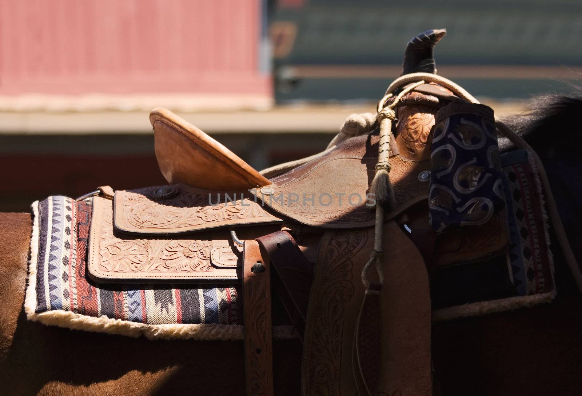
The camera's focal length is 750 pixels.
Q: how far between the saddle horn near (422,52) and the blue fabric with horseshoe print near (464,167)
Answer in m.
A: Roughly 0.29 m.
Q: How far does the camera sit from the blue fabric with horseshoe print near (464,167) (m)?
A: Roughly 1.02 m.
Q: What's the range from the camera to the geometric pattern blanket near (224,305) (m)?
A: Roughly 1.02 m.
Q: Checking: how far is the spot at pixel (452,145) from my camera right now (m)?
A: Roughly 1.03 m.
Q: What's the camera depth reading for the saddle horn near (422,52) (m)?
A: Roughly 1.24 m.
Q: I'd like the distance from the camera to the spot at pixel (455,162). Answer in m.
A: Roughly 1.03 m.
